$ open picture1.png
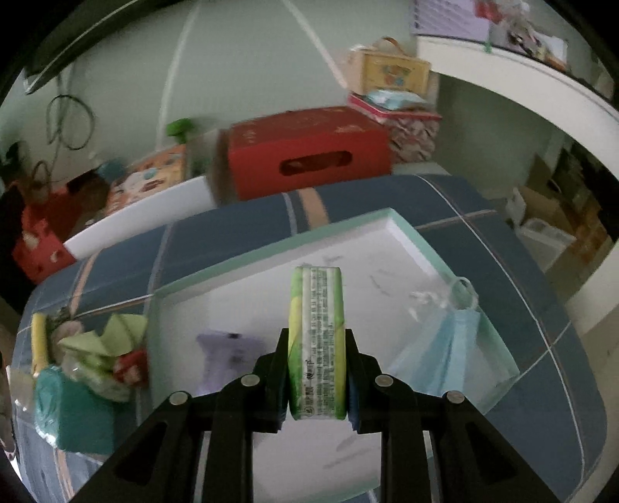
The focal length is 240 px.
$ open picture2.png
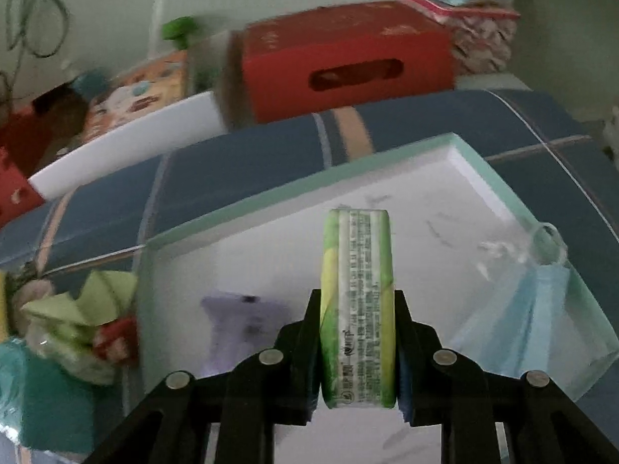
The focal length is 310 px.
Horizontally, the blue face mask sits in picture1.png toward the right.
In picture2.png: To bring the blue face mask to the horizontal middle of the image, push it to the left.
